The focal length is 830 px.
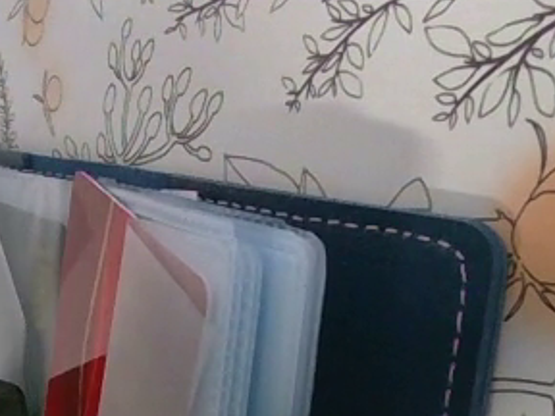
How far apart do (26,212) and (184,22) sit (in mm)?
49

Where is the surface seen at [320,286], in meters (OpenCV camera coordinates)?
(0.005, 0.010, 0.100)

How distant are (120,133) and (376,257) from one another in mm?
67

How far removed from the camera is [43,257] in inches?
6.05

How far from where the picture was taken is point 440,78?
0.098 m

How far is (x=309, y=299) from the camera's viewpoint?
9.9 centimetres

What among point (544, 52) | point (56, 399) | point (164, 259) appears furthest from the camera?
point (56, 399)

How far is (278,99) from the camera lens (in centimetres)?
11.9

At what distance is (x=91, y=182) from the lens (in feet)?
0.433

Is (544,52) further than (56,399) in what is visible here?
No

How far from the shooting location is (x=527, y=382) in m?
0.088

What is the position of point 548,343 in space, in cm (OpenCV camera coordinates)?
(2.9, 1.4, 8.6)

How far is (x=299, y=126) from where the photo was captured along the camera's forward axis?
0.380 feet

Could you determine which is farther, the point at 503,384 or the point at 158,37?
the point at 158,37

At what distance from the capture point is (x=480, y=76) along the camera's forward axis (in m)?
0.094

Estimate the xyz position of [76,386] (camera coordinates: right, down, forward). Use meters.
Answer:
(-0.033, 0.029, 0.132)

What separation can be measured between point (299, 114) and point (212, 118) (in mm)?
19

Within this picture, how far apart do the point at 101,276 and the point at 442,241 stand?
0.184 ft

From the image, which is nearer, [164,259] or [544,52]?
[544,52]

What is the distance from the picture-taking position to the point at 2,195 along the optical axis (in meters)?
0.162

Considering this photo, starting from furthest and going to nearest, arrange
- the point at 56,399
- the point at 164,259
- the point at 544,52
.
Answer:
the point at 56,399 > the point at 164,259 > the point at 544,52

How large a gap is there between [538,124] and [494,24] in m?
0.013
